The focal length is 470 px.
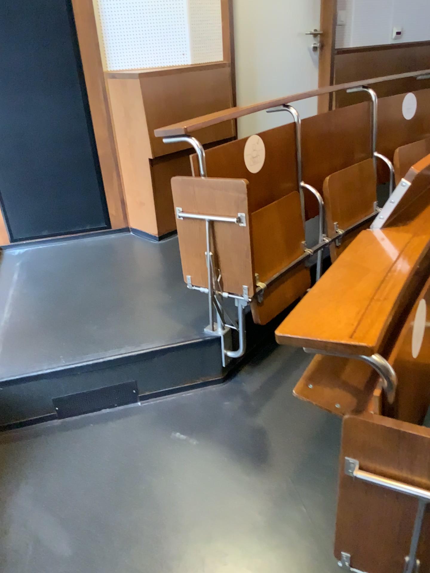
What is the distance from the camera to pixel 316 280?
190cm

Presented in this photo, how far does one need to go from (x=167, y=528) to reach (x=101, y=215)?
1911mm

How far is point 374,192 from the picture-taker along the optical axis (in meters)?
2.45

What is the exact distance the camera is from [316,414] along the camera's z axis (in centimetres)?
173

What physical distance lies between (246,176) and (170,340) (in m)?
0.70

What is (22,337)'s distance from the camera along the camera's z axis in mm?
1900

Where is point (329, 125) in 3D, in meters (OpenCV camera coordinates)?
(0.55, -0.75, 2.29)

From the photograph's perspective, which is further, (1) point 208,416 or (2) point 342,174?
(2) point 342,174

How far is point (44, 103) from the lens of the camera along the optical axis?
2.49m

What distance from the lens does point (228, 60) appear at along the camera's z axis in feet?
9.10

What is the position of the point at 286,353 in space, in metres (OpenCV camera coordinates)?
(0.33, 0.33, 2.14)

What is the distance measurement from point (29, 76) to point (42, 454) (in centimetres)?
185

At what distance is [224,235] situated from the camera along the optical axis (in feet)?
5.24

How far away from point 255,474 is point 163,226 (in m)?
1.61

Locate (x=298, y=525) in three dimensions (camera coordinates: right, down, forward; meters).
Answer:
(0.24, 0.70, 1.34)

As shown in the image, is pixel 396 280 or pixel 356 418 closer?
pixel 356 418

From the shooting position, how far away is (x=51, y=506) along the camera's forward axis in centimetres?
146

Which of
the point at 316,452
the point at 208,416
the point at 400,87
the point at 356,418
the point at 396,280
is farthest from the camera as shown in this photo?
the point at 400,87

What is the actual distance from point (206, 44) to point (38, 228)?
55.7 inches

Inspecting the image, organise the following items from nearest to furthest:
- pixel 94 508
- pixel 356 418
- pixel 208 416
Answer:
1. pixel 356 418
2. pixel 94 508
3. pixel 208 416

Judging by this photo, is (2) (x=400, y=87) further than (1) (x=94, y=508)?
Yes

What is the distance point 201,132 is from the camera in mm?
2508

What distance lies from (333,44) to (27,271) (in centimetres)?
257
